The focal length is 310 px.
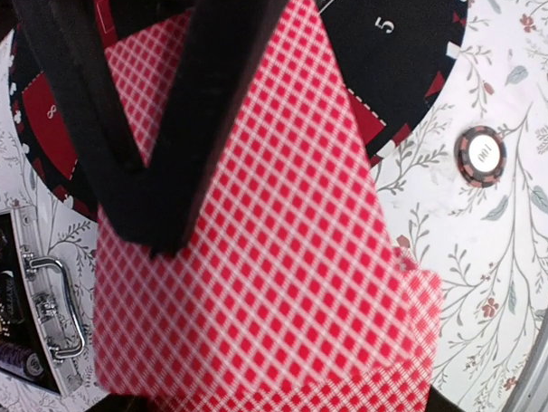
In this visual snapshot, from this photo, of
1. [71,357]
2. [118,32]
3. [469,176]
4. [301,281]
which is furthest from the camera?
[71,357]

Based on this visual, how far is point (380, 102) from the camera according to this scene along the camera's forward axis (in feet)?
0.630

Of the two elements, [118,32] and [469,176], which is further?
[469,176]

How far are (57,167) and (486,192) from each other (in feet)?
1.185

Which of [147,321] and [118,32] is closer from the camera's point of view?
[147,321]

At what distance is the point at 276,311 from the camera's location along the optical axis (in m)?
0.046

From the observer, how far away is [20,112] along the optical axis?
9.66 inches

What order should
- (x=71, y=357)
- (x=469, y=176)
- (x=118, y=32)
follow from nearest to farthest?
(x=118, y=32) → (x=469, y=176) → (x=71, y=357)

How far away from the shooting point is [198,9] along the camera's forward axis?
0.109ft

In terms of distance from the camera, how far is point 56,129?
0.236m

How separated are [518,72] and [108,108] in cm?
26.8

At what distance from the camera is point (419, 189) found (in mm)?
195

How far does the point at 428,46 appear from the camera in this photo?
18.2 centimetres

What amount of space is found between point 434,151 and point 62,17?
0.697 ft

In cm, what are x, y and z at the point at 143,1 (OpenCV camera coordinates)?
(-3.9, -6.1, 7.2)

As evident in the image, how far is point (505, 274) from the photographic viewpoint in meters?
0.188

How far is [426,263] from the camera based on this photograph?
19.8 cm

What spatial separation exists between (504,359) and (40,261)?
0.428 metres

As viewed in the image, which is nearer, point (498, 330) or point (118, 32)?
point (118, 32)

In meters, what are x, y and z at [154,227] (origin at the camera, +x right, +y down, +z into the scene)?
(-0.020, 0.004, 0.050)

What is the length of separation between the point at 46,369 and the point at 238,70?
35.5 cm

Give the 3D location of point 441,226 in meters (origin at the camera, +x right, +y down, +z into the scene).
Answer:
(0.117, 0.015, 0.194)

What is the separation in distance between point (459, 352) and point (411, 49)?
23.5 cm
